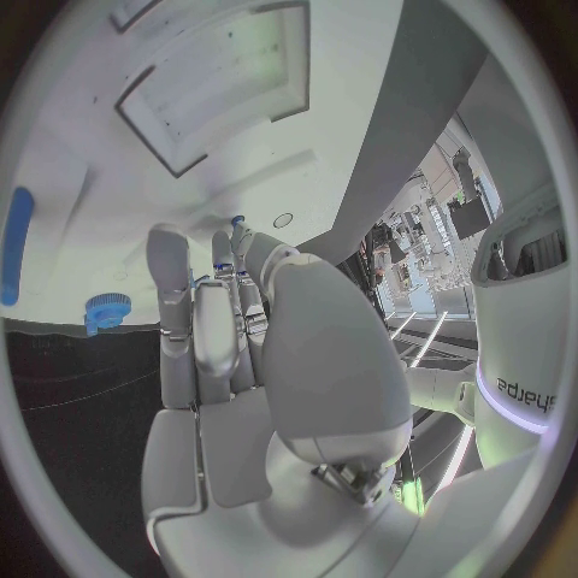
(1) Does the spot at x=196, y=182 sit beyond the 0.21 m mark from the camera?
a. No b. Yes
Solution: a. No
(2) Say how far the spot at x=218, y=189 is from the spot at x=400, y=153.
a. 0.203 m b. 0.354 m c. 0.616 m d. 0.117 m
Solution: a. 0.203 m
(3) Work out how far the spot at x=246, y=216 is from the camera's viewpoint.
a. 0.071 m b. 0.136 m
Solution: b. 0.136 m
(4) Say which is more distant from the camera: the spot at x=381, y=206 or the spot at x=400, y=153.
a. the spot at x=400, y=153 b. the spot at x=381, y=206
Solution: b. the spot at x=381, y=206
